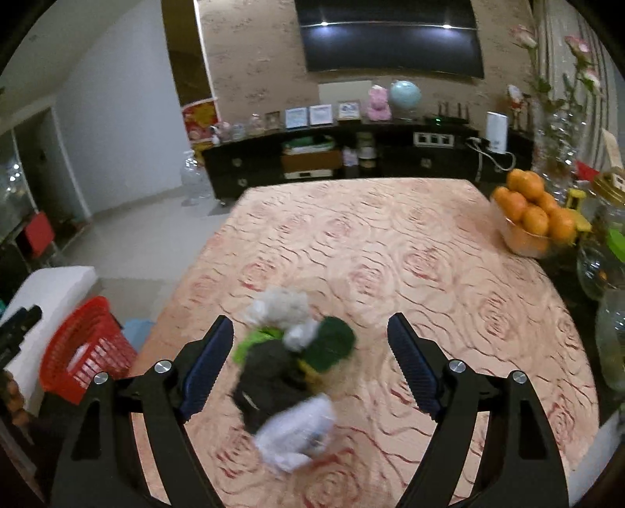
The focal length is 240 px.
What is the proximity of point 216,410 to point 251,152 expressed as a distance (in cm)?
139.6

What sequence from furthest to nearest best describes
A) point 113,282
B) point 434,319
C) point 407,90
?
point 113,282, point 407,90, point 434,319

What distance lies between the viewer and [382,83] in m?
1.279

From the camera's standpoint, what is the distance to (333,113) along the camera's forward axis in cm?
121.2

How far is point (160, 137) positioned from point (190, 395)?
7.994ft

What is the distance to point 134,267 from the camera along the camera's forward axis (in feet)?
4.059

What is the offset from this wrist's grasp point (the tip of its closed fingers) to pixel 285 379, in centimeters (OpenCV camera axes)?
(-2.3, 7.1, 6.3)

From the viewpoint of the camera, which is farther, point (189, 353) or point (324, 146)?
point (324, 146)

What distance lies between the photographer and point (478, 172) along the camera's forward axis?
1077mm

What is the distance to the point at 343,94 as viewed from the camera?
137.5cm

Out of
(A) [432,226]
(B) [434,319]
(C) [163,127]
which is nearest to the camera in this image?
(B) [434,319]

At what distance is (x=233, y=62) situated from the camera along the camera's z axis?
1.283 m

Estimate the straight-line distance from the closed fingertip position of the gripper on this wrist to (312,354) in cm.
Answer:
11.0

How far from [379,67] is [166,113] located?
1754 mm

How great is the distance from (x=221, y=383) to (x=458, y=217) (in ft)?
1.639

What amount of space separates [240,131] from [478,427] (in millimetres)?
1664

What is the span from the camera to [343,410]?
0.198 m

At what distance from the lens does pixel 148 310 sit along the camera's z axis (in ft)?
3.037

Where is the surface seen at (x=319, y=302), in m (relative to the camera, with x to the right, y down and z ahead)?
(0.012, 0.059, 0.315)

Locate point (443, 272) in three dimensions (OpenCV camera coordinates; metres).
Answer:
(0.195, 0.023, 0.316)

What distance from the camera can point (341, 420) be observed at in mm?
191

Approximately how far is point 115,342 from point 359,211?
0.507m

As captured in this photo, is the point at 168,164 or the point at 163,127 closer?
the point at 163,127

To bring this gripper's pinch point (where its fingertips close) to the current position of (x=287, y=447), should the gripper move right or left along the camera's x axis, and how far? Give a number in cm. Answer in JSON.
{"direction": "left", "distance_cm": 1.9}

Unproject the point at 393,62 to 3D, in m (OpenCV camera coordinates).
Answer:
(0.526, -1.242, 1.098)

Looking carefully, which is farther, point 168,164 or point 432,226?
point 168,164

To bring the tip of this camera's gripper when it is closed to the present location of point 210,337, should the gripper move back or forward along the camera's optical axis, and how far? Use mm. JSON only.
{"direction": "back", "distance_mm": 40}
